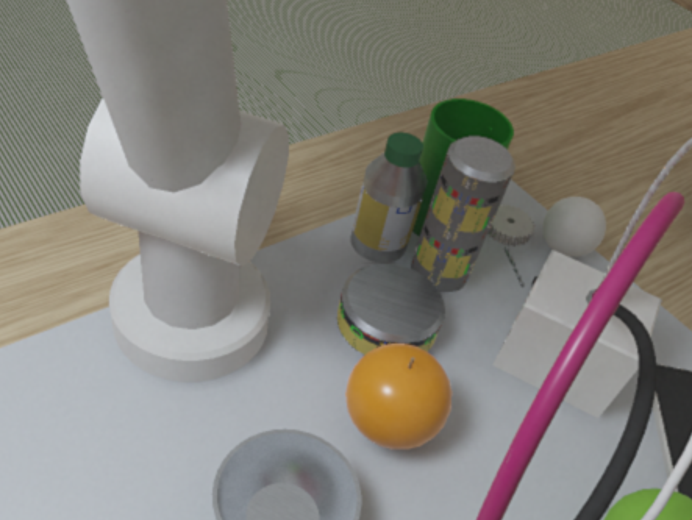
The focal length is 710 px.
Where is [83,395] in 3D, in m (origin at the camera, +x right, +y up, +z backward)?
(-0.190, -0.098, -0.500)

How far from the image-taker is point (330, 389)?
1.767 feet

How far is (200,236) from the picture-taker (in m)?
0.426

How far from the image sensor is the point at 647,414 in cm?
32.4

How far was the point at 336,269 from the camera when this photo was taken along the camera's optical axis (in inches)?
24.85

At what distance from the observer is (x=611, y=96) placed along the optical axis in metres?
0.931

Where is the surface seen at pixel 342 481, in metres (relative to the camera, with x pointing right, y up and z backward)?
(-0.002, -0.147, -0.457)

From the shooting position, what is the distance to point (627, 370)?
517mm

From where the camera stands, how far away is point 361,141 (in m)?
0.778

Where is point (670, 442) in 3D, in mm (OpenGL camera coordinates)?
(252, -142, -545)

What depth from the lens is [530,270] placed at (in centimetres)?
67.0

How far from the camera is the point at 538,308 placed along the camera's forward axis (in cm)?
52.5
